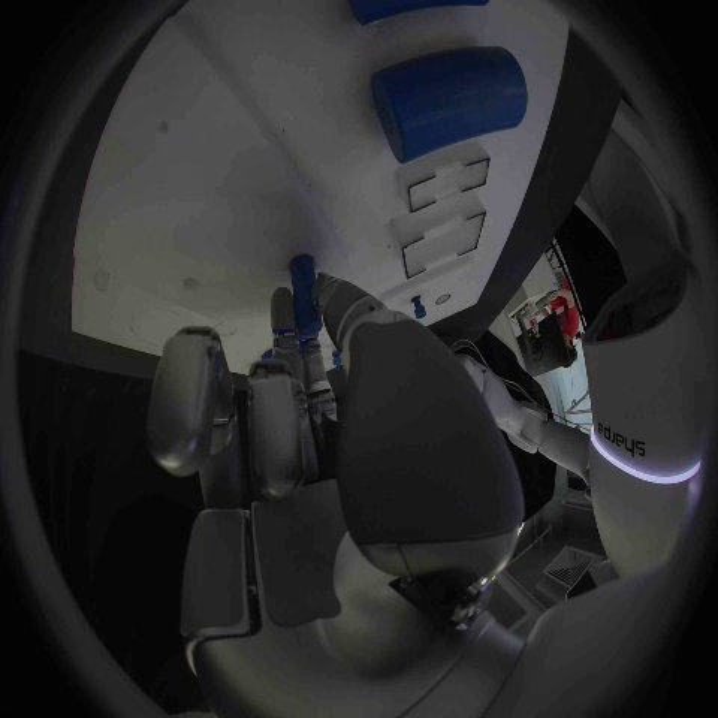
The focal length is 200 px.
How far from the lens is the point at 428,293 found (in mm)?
227

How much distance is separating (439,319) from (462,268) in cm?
14.8

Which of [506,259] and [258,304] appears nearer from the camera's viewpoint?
[258,304]

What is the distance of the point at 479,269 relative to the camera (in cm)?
22.2

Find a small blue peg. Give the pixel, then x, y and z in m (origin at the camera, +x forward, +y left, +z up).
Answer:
[304,284], at (0.118, 0.031, 0.036)

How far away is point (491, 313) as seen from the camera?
1.422 ft

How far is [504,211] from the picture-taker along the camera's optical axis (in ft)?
0.45

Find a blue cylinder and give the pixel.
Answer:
(449,102)

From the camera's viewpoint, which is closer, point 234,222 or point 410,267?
point 234,222

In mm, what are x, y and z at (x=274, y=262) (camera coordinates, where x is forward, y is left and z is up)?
(113, 49, 47)

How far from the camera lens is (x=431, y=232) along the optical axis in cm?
12.4

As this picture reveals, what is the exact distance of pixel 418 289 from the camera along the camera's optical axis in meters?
0.21

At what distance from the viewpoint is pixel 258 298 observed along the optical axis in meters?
0.14

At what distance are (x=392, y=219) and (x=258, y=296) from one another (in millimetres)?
107

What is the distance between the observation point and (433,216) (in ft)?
0.38

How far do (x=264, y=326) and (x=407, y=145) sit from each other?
175 millimetres

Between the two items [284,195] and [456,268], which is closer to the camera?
[284,195]

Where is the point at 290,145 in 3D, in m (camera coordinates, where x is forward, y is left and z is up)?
(0.069, 0.029, 0.077)

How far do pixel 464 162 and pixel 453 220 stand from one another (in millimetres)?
34
